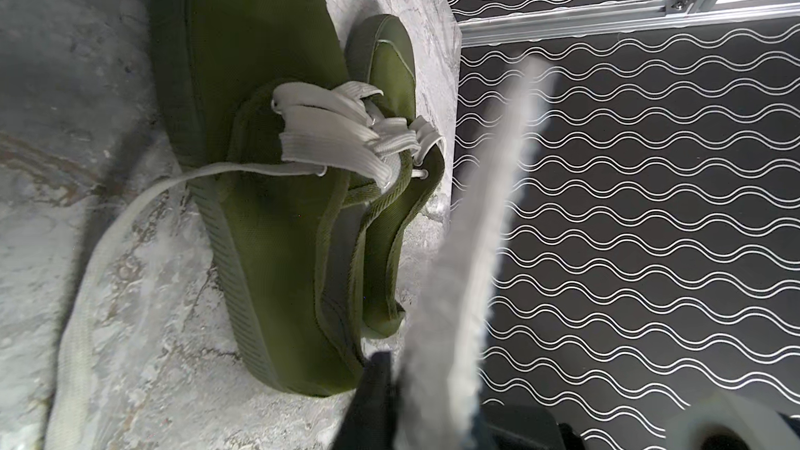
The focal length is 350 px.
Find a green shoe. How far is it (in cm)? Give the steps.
Pixel: (243, 30)
Edges: (183, 170), (365, 110)
Size in pixels = sqrt((365 - 183)**2 + (170 - 110)**2) = 192 px
Real size ~ 8.6 cm
Depth = focal length * real size / size in pixels = 350 * 8.6 / 192 = 15.7 cm
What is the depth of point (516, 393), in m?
0.60
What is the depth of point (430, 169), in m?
0.26
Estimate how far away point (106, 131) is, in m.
0.14
